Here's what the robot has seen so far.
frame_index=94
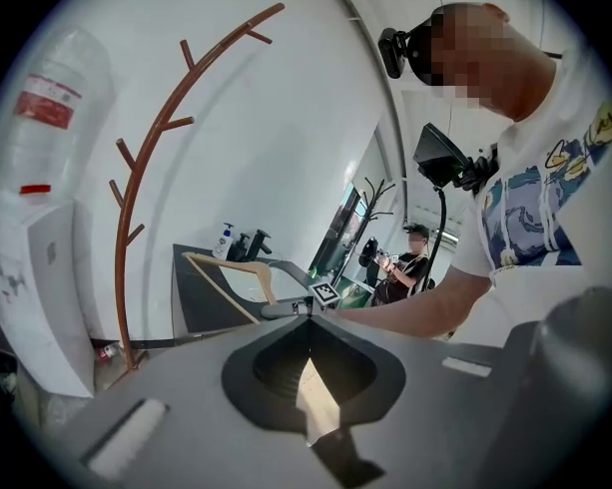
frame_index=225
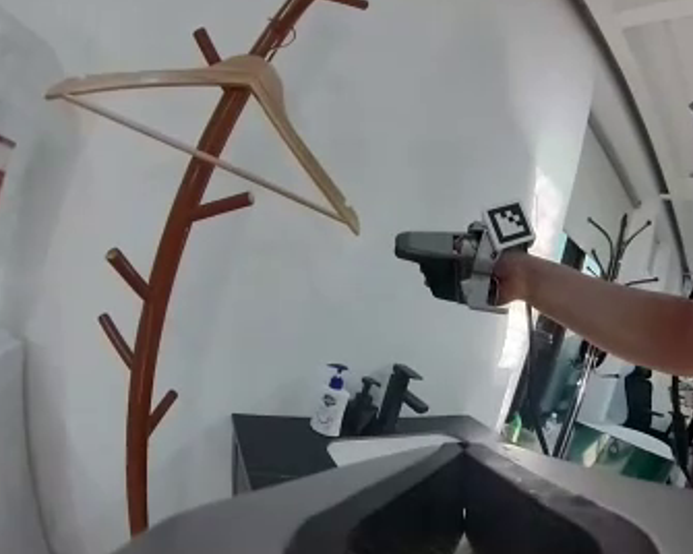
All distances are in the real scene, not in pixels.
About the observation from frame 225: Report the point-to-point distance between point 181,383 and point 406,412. ~0.628 m
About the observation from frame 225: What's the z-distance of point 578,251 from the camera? ~1.625 m
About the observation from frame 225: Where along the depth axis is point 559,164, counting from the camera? ~1.080 m
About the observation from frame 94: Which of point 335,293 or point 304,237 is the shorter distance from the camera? Point 335,293
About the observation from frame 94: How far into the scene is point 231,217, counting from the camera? ~0.699 m
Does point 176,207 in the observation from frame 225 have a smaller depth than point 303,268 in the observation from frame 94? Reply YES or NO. YES
